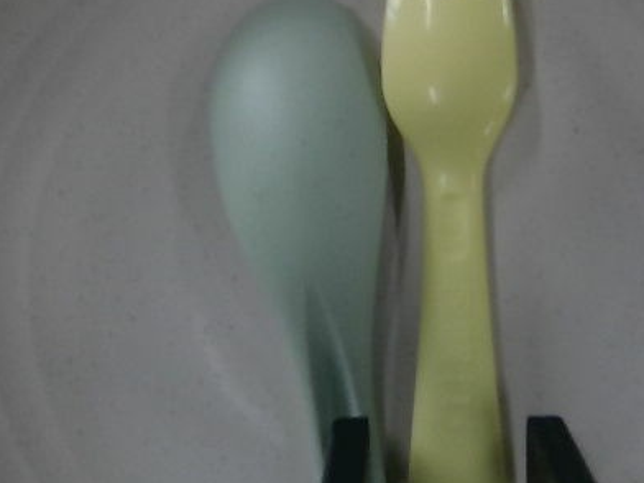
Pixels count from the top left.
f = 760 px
How far back from the lens is the grey-green spoon at x=298, y=171? (in meters)
0.150
Which one is closer to the lens, the spot at x=580, y=478 or the spot at x=293, y=186, in this image?
spot at x=580, y=478
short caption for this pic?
Two plastic utensils side by side
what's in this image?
A close-up of a pale green spoon and a pale yellow utensil lying next to each other on a speckled light grey surface, with dark gripper tips at the bottom edge.
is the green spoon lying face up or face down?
The green spoon looks to be lying face down.
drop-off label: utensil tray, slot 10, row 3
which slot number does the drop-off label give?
The label gives slot 10.
